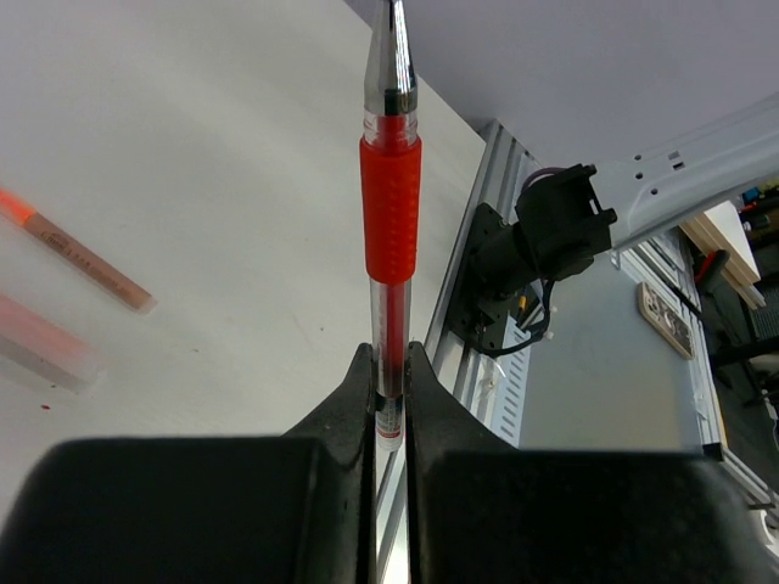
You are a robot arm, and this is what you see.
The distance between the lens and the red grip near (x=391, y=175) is 9 cm.
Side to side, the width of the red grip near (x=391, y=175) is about 1 cm.
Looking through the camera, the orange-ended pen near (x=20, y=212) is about 26 cm away.
